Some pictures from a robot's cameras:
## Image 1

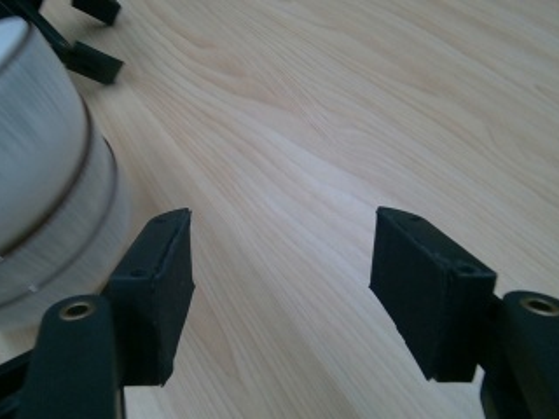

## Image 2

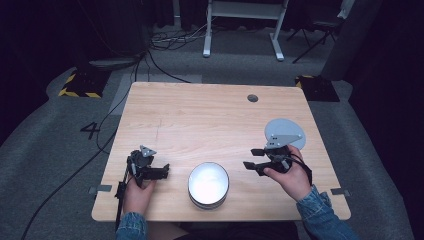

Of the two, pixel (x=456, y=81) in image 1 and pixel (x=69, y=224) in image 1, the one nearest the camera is pixel (x=69, y=224) in image 1.
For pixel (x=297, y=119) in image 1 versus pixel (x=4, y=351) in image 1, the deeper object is pixel (x=297, y=119) in image 1.
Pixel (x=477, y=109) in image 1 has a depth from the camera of 0.291 m.
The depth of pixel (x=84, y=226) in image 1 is 0.163 m.
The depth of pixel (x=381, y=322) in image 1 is 0.208 m.
